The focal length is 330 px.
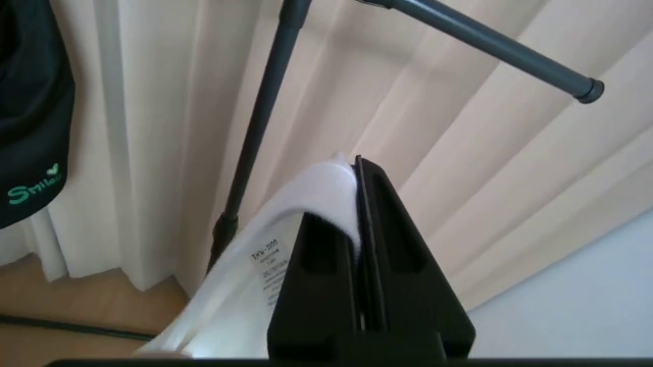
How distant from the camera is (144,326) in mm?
1164

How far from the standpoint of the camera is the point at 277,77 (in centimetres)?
43.0

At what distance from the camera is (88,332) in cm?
109.1
